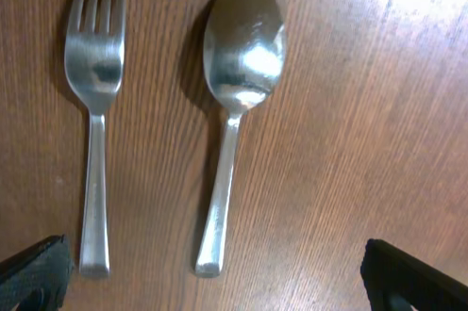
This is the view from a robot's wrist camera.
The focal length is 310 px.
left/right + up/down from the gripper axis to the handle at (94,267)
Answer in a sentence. The alignment correction needed for the handle at (94,267) in the gripper frame is 8.0 cm to the left and 9.0 cm down.
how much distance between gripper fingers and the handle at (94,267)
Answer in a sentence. From the fingertips, the distance to the handle at (94,267) comes to 14.2 cm.
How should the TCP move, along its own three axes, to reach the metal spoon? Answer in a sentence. The fingertips will meet the metal spoon after a gripper-frame move of 1.5 cm to the right, 5.5 cm up and 8.2 cm forward.
